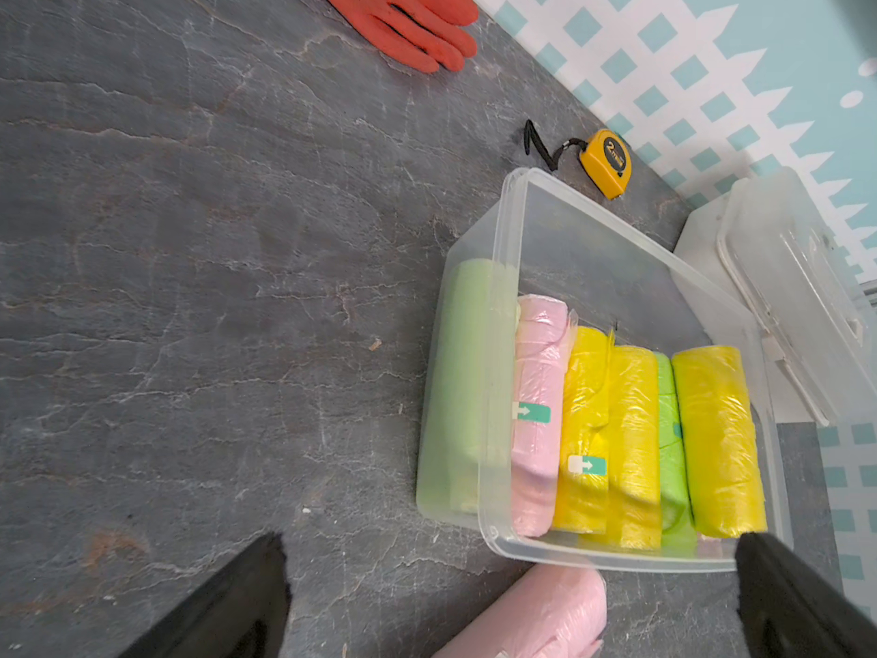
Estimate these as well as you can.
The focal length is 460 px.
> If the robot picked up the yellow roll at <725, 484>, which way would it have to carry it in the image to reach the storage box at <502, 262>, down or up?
up
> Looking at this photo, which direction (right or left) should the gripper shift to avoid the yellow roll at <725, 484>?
left
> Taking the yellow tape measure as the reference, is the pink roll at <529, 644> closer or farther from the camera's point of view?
closer
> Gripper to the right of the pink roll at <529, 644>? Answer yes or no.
no
